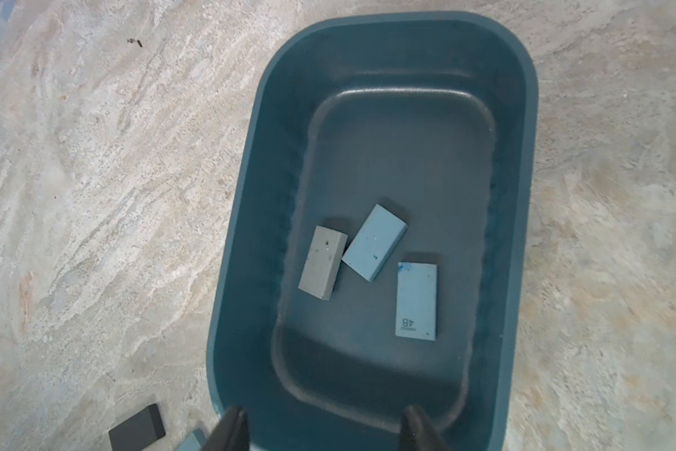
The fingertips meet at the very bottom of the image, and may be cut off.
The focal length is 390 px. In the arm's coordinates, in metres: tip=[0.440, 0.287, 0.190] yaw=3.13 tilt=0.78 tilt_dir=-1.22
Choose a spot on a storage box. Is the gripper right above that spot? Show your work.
Storage box: pixel (513, 246)
Going straight down, the gripper lands at: (414, 361)
Gap right in the picture: about 0.058 m
Gap up in the picture: about 0.057 m
Picture right, in the arm's axes = (cos(yaw), sin(yaw)) = (cos(3.13), sin(3.13)) = (-1.000, 0.012)
Picture up, in the arm's axes = (-sin(yaw), cos(yaw)) = (-0.012, -1.000)
Move = gap right * picture right + gap up * picture up = 0.058 * (-1.000, 0.012) + 0.057 * (-0.012, -1.000) = (-0.059, -0.056) m
Goal = tip + move = (0.440, 0.287) + (-0.059, -0.056) = (0.381, 0.231) m
Distance to move = sqrt((-0.059)^2 + (-0.056)^2) = 0.081 m
Lined up (within 0.02 m)? 0.081 >= 0.02, so no
